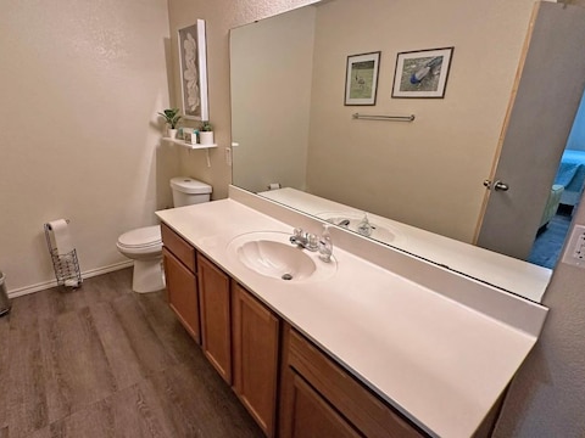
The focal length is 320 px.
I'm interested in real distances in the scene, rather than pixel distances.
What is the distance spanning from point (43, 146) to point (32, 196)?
387mm

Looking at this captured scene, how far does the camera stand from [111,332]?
204 cm

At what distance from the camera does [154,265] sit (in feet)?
8.31

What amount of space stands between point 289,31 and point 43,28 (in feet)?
5.74

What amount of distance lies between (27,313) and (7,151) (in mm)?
1166

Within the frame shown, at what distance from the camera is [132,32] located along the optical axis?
7.83 feet

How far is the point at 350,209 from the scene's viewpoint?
59.8 inches

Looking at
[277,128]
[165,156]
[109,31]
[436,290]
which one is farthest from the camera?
[165,156]

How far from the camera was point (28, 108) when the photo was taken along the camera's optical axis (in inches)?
83.1

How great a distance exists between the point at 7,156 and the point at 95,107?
69 centimetres

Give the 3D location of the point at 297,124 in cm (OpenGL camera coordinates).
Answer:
(2, 50, -168)

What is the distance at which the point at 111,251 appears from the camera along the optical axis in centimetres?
277

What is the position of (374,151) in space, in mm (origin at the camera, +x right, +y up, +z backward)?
(340, 284, -1364)

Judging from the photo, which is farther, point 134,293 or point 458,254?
point 134,293

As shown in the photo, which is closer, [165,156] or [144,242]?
[144,242]

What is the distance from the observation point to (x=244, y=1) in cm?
181

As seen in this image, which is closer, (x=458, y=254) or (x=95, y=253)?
(x=458, y=254)

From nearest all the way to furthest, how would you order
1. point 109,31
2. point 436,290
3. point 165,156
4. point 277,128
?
point 436,290 < point 277,128 < point 109,31 < point 165,156

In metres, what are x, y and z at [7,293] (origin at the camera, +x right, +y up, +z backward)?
(-2.17, -0.57, -2.28)

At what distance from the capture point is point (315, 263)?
1395mm

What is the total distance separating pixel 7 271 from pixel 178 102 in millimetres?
1885

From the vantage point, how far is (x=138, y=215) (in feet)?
9.32

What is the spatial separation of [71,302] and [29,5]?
2.07 meters
